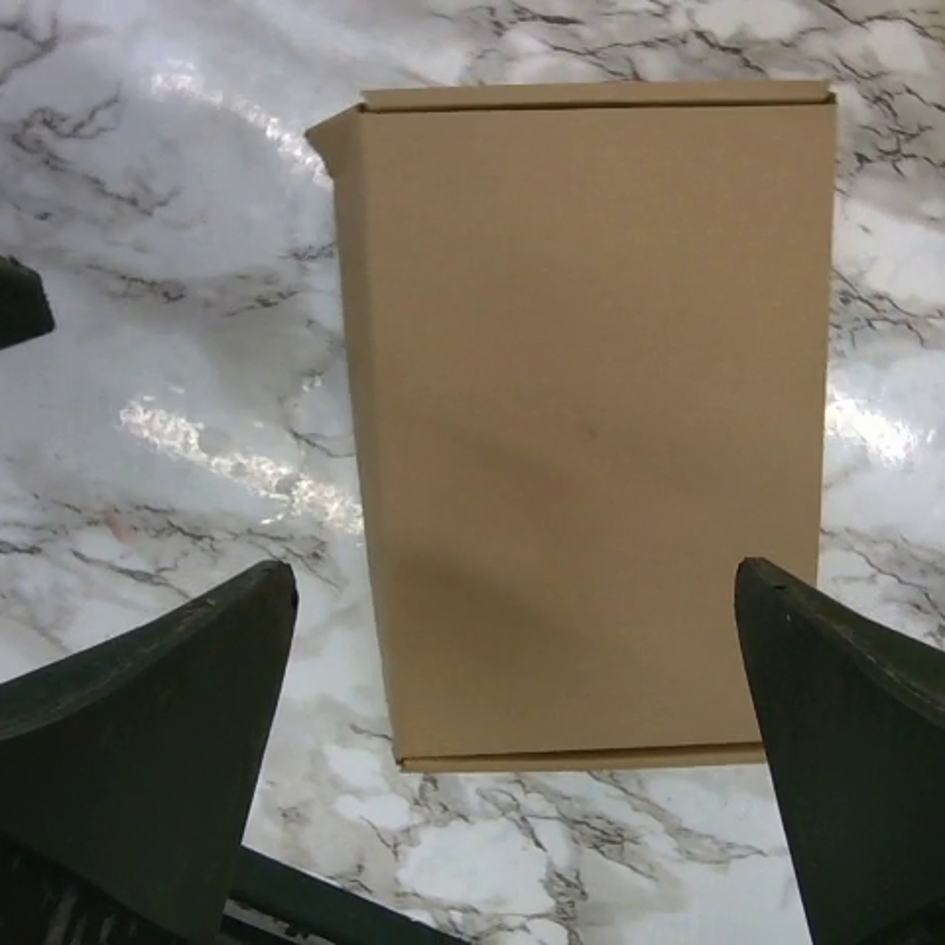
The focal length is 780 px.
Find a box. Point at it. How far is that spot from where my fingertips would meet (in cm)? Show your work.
Where the fingertips would meet: pixel (510, 579), depth ≈ 14.9 cm
Box: pixel (587, 266), depth ≈ 21.8 cm
Forward = object depth - fingertip depth = 21.8 - 14.9 = 6.9 cm
Right of the fingertips ≈ 1.9 cm
Down from the fingertips ≈ -7.9 cm
Distance = √(forward² + right² + down²) = √(6.9² + 1.9² + (-7.9)²) = 10.7 cm
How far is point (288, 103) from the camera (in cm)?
23.9
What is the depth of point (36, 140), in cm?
23.9
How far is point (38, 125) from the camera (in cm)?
23.8
